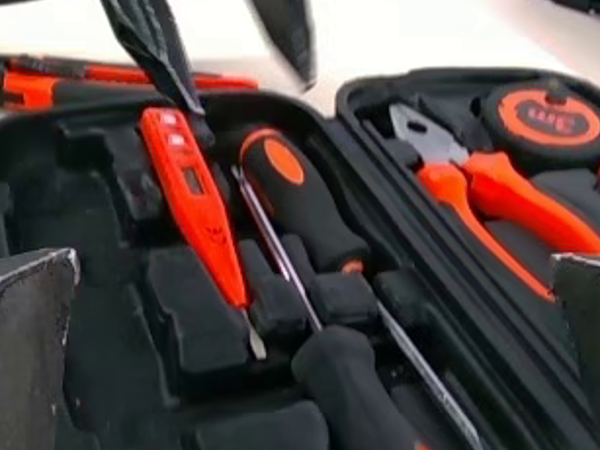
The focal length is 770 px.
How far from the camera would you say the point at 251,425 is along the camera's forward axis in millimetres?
203

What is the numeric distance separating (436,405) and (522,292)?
5.2cm

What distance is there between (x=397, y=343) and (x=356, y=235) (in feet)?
0.18

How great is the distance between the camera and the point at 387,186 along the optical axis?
288 mm

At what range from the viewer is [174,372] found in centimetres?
21.9

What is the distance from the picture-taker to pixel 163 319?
231 millimetres

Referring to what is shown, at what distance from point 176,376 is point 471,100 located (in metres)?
0.21

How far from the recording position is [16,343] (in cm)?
7.7

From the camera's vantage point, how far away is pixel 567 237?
0.28 m

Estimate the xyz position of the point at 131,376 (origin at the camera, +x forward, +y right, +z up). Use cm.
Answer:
(22.4, -5.0, -4.5)

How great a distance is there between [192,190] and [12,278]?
19.0 centimetres

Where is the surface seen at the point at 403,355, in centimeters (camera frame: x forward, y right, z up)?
(23.1, 3.1, -3.9)

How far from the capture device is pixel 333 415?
0.20m

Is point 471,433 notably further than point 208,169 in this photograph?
No

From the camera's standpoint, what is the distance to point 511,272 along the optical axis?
25.2 cm

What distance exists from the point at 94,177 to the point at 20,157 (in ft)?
0.10

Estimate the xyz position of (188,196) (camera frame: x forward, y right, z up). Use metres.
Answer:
(0.267, -0.039, 0.010)

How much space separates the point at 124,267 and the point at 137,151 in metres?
0.06

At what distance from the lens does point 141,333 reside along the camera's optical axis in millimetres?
236
